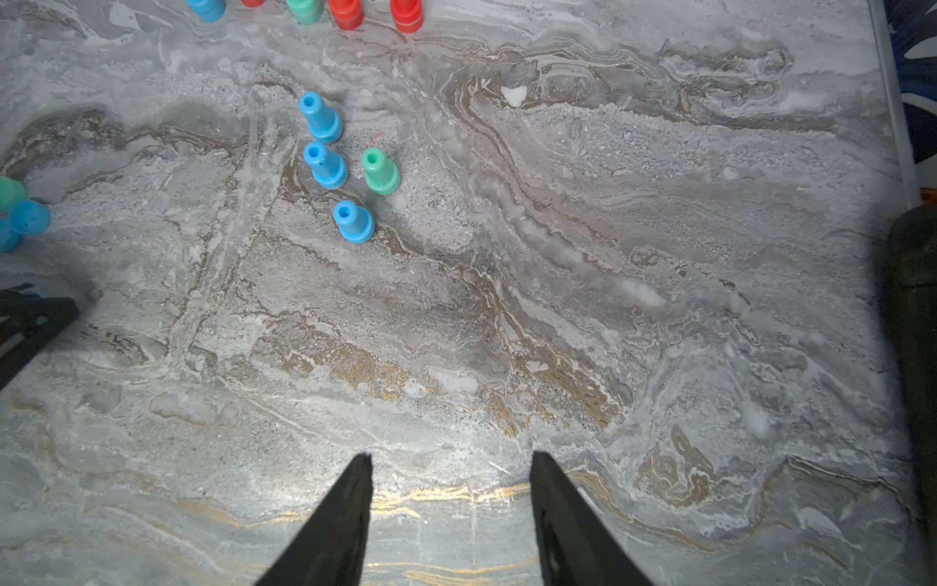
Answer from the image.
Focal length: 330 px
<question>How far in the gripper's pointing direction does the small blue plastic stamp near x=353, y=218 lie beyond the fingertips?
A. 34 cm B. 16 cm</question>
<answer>B</answer>
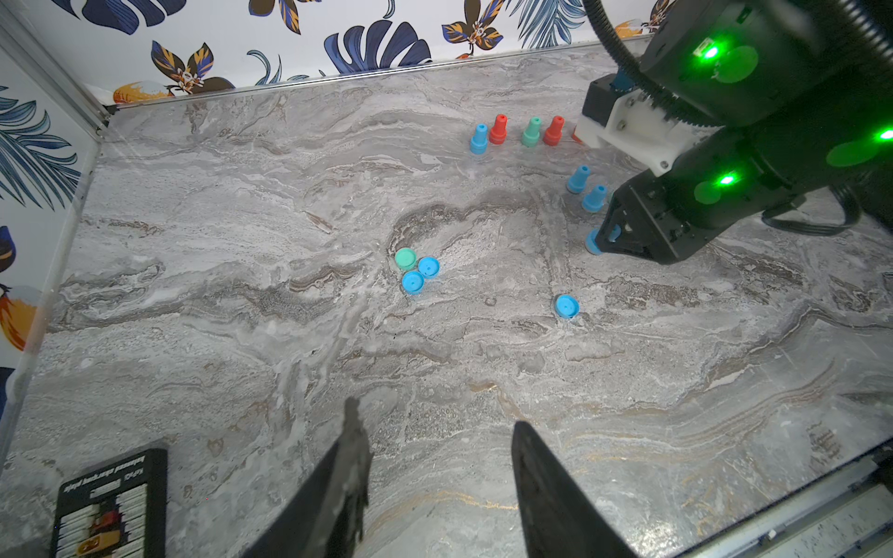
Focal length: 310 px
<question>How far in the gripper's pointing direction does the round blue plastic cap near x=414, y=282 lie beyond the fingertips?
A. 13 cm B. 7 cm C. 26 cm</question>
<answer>C</answer>
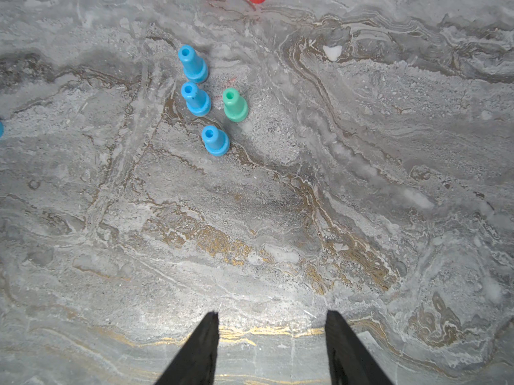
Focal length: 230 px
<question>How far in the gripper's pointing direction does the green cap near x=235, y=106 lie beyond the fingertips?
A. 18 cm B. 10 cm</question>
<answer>A</answer>
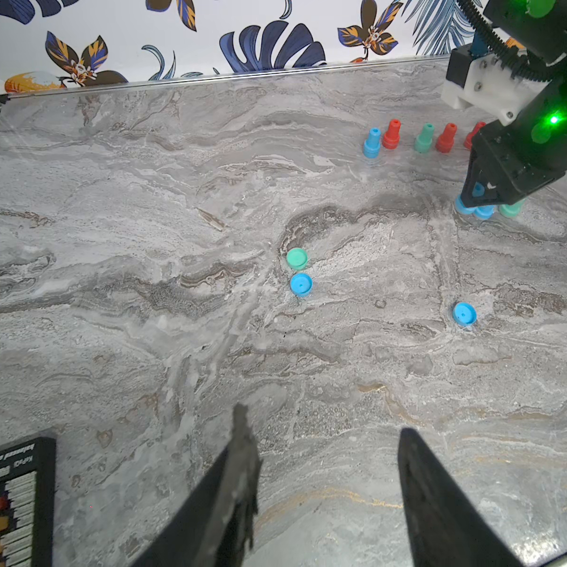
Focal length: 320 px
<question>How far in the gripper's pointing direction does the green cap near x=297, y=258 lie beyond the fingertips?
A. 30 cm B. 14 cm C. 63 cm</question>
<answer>A</answer>
